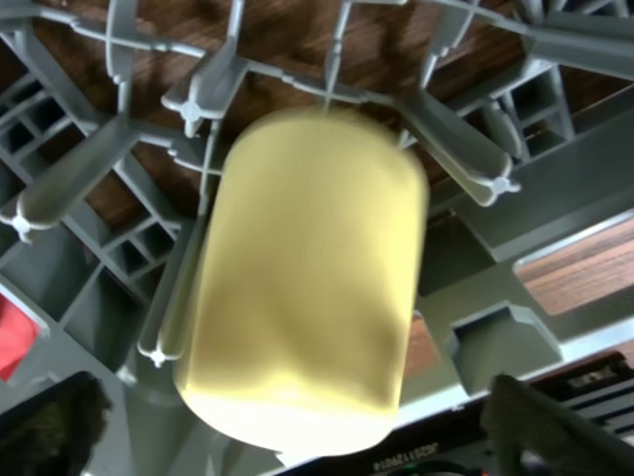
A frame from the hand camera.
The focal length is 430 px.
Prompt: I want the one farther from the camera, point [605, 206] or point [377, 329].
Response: point [605, 206]

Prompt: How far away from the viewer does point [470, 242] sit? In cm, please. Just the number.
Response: 17.4

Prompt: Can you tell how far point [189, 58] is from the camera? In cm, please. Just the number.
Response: 16.2

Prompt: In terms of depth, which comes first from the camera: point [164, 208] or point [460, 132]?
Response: point [460, 132]

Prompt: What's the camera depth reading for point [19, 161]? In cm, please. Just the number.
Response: 16.9

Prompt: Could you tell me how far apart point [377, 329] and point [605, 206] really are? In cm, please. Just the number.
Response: 9.6

